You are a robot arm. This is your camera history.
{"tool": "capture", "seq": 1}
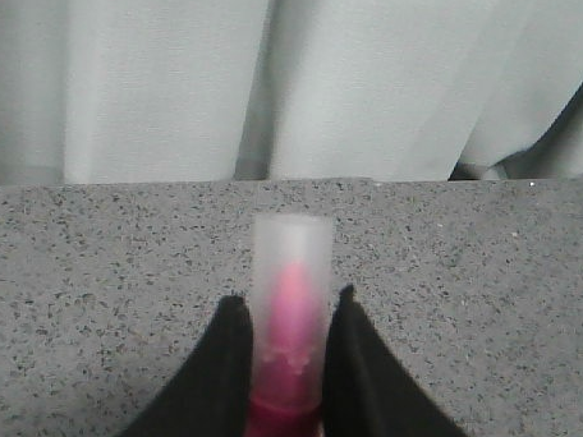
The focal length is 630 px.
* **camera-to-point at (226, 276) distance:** 31.0cm.
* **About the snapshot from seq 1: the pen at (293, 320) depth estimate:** 10.4cm.
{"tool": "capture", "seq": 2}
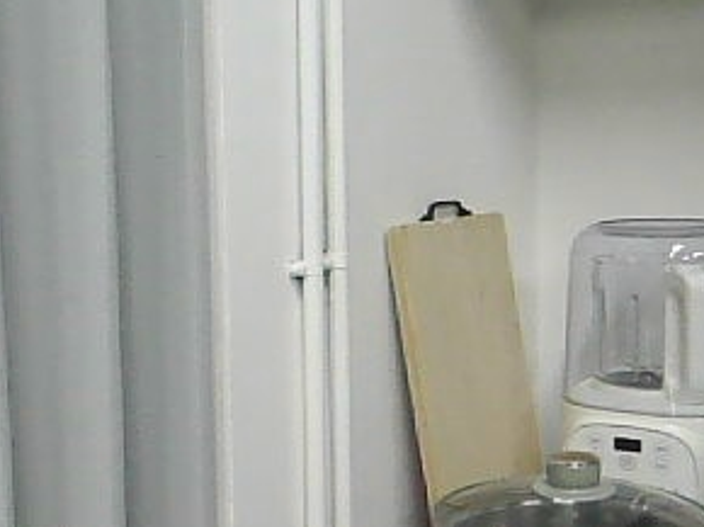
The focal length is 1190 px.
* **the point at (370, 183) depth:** 125.7cm.
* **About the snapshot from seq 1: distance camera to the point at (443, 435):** 7.6cm.
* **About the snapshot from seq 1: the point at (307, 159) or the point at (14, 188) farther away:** The point at (307, 159).
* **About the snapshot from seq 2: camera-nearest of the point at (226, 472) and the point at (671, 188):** The point at (226, 472).
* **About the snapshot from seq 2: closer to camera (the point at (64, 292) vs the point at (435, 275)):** The point at (64, 292).
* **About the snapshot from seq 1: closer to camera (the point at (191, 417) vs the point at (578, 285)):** The point at (191, 417).
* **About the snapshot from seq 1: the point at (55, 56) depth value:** 27.6cm.
